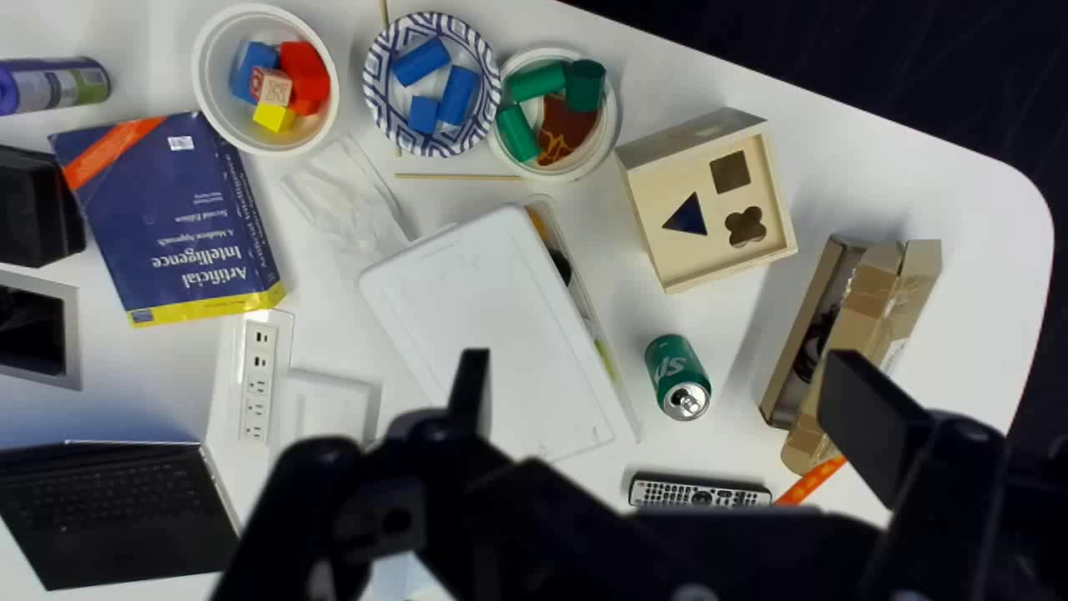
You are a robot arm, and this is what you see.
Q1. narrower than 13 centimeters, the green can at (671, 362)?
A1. Yes.

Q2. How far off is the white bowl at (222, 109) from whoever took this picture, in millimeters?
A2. 676

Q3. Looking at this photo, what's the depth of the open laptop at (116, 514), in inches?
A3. 36.4

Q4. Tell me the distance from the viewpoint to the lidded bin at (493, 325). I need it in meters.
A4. 0.684

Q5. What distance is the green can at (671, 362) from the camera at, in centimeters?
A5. 75.4

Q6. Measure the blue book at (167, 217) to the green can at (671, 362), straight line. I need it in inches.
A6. 24.6

